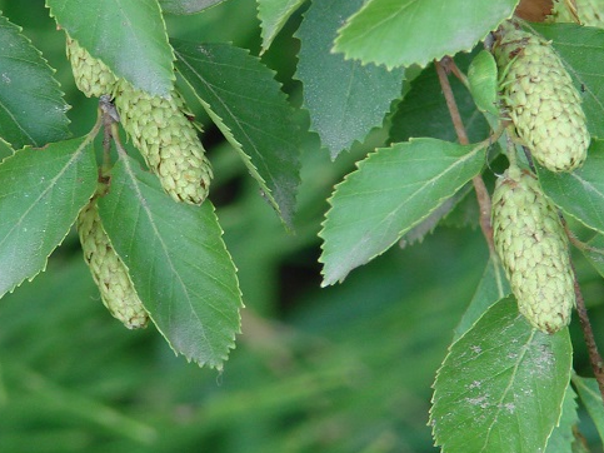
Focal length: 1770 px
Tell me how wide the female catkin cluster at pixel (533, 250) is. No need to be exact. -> Maybe 1 cm.
